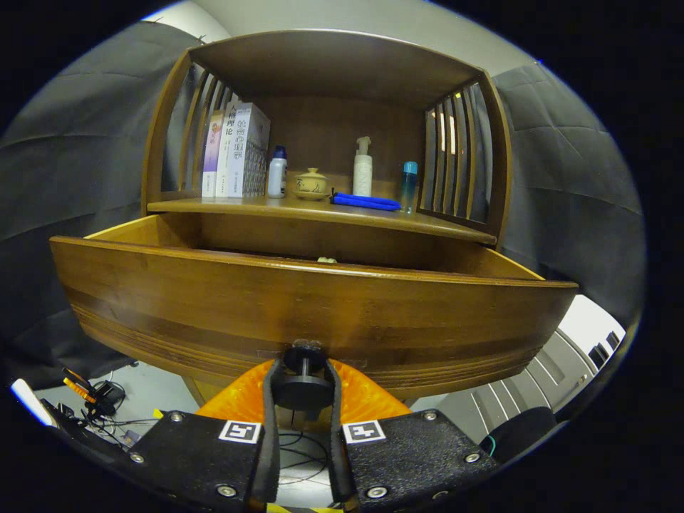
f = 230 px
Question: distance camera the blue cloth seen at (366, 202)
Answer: Depth: 45.4 centimeters.

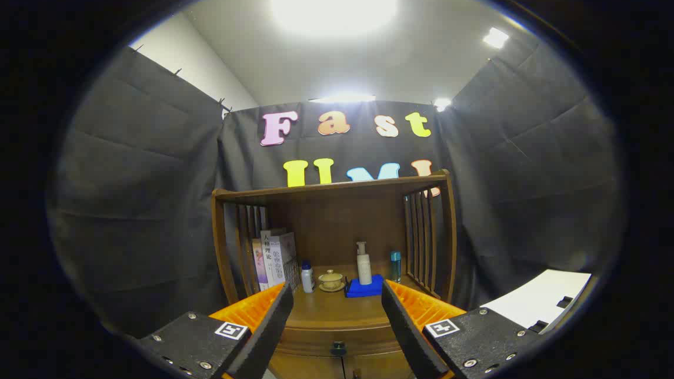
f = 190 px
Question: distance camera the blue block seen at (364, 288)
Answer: Depth: 54.3 centimeters.

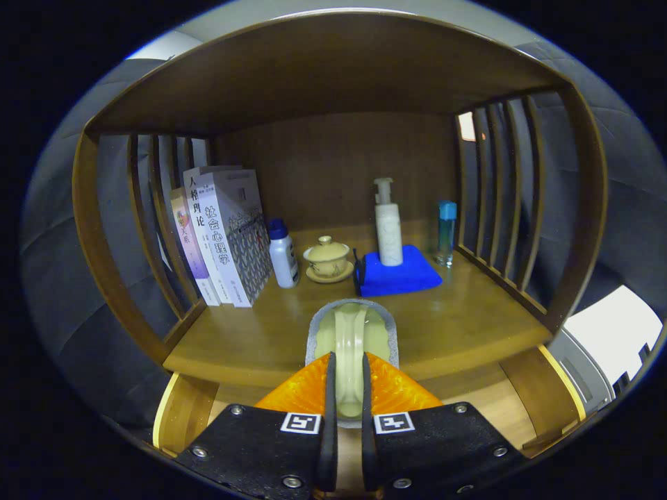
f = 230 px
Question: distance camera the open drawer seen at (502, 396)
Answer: Depth: 19.1 centimeters.

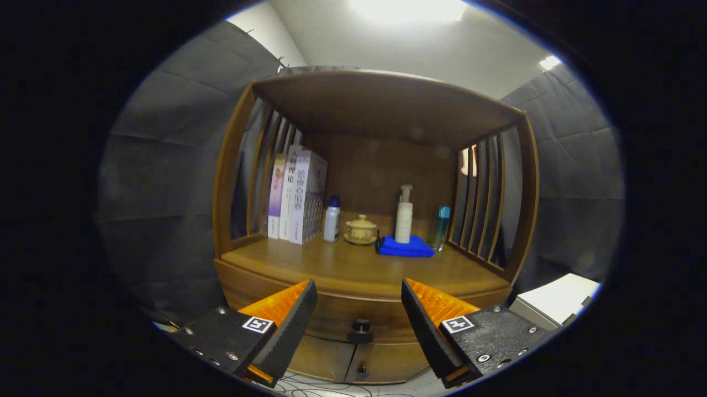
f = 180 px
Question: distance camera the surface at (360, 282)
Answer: Depth: 25.9 centimeters.

